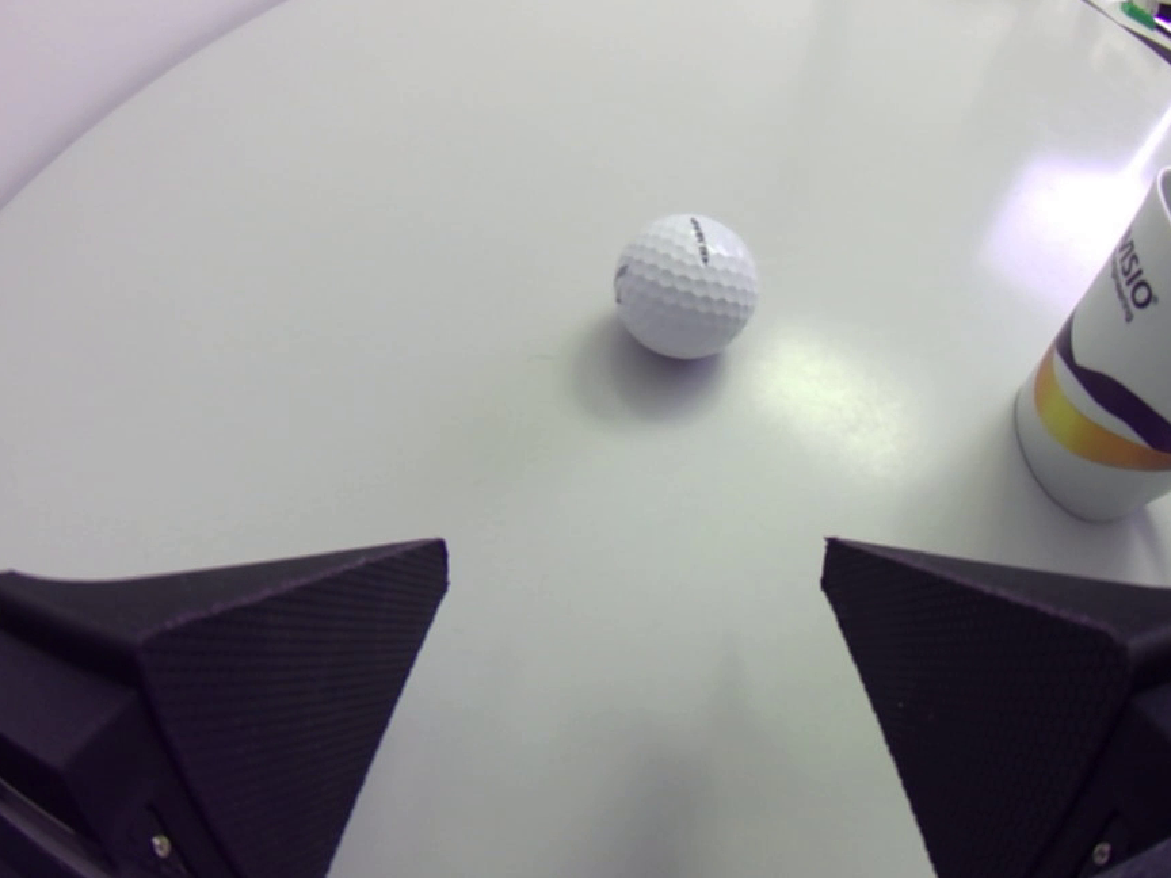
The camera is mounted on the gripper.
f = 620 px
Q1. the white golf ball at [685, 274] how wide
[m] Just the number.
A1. 0.041

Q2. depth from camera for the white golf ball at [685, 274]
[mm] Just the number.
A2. 164

